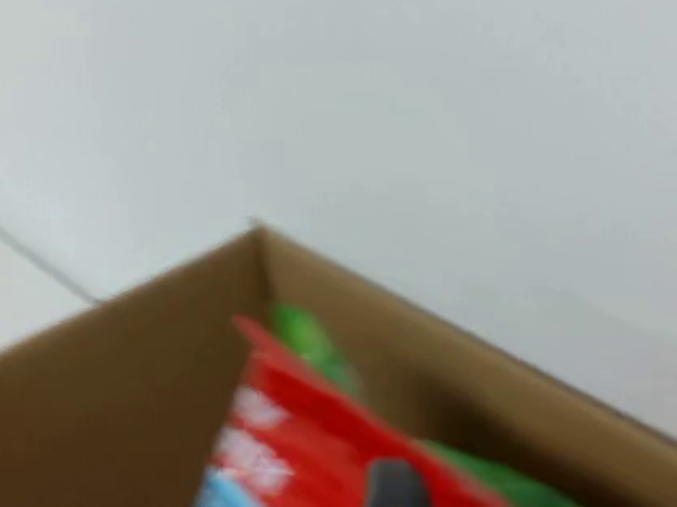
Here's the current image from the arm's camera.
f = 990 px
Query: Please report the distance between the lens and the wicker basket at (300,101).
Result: The camera can't see the wicker basket from here.
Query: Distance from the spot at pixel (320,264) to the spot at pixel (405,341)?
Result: Looks like 4.8 centimetres.
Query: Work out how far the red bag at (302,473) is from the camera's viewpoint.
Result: Roughly 21.0 centimetres from the viewpoint.
